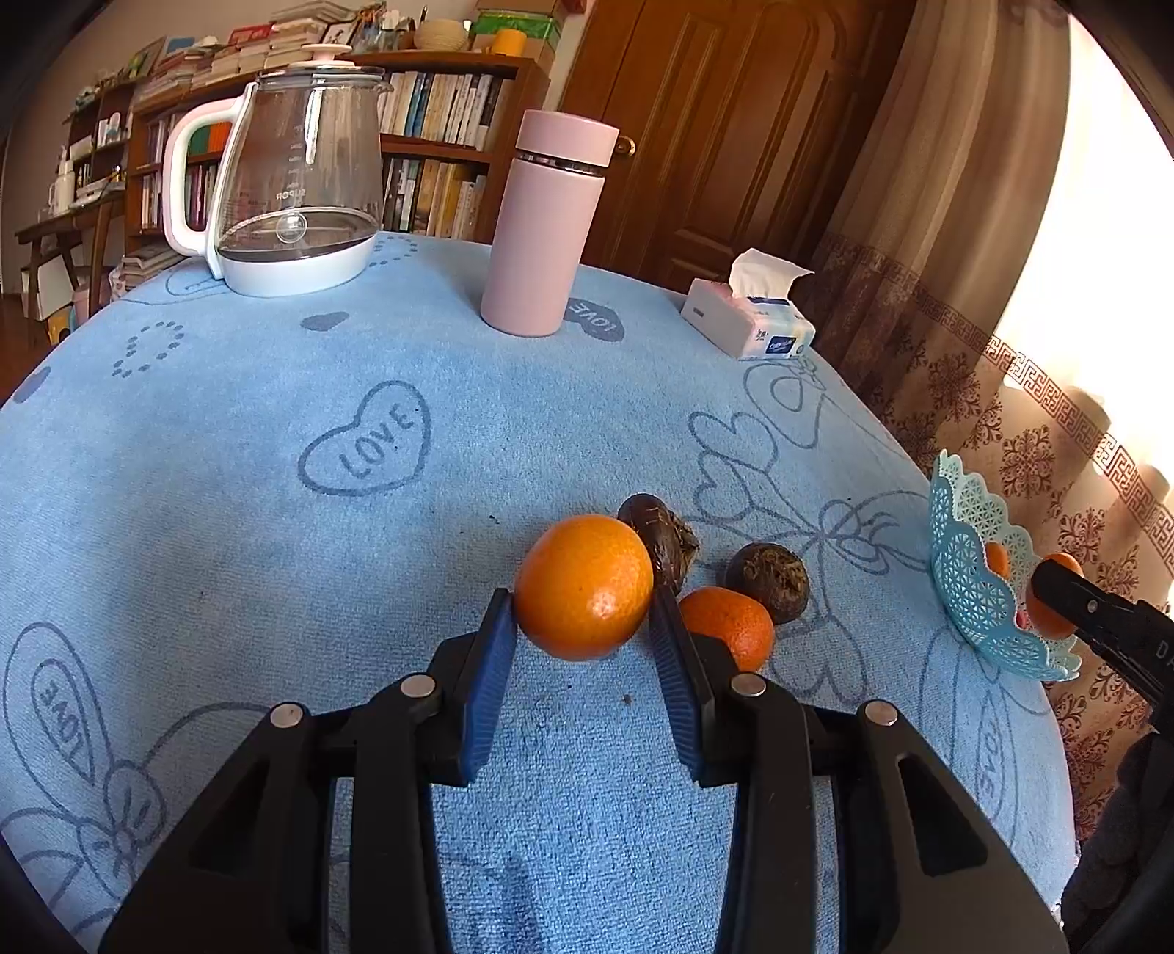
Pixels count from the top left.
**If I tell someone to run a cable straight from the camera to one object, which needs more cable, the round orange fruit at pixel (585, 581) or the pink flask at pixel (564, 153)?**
the pink flask

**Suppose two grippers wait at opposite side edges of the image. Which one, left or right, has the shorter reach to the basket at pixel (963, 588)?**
right

